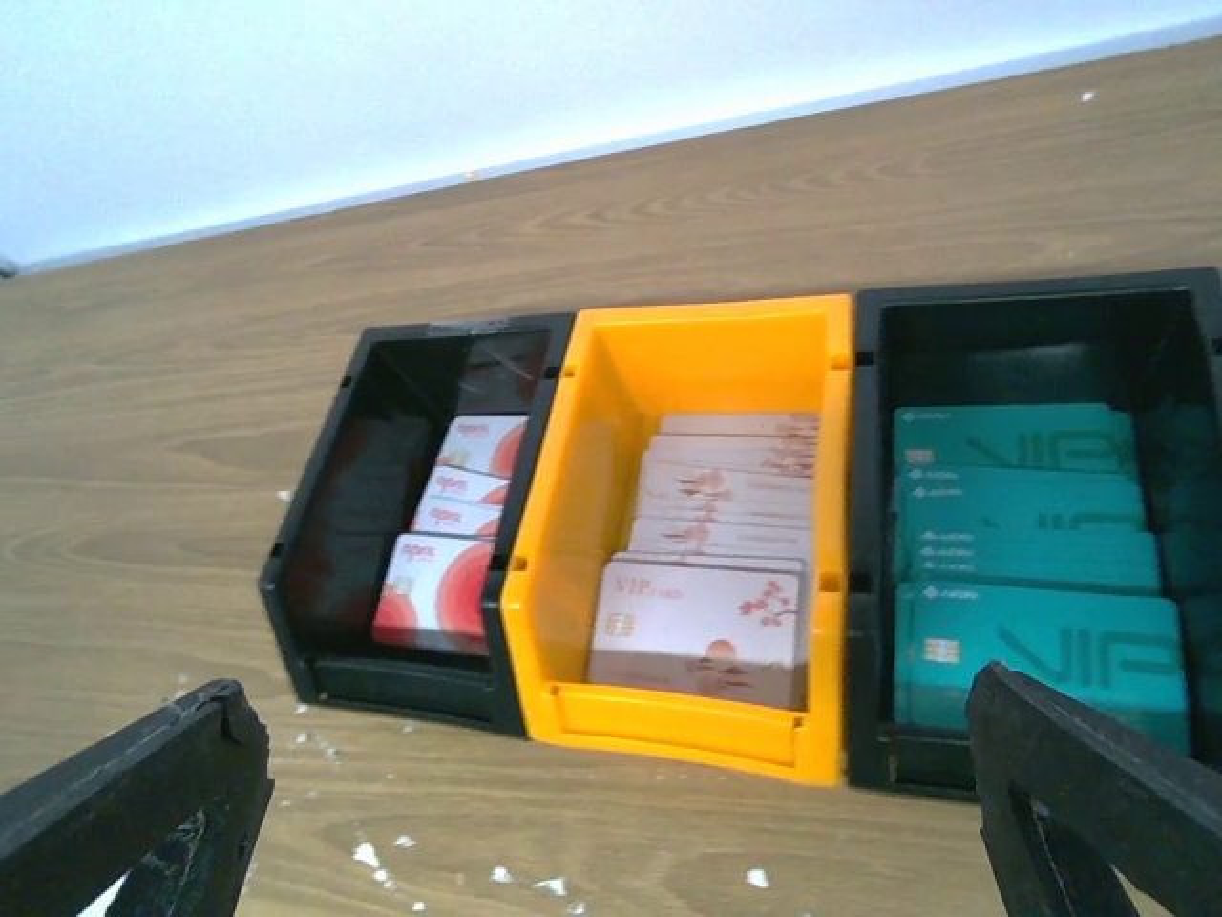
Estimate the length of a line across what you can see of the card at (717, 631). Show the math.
True span: about 8.6 cm
Edges: (596, 615), (794, 642)
Span in the image = sqrt((794 - 596)^2 + (642 - 615)^2) = 200 px
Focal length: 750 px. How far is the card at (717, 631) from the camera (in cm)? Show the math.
Depth = focal length * true span / span in the image = 750 * 8.6 / 200 = 32.2 cm
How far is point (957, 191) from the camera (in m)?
0.403
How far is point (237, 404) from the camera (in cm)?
51.1
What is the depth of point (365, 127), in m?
0.549
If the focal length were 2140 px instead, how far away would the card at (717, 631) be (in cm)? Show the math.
Depth = focal length * true span / span in the image = 2140 * 8.6 / 200 = 92.0 cm
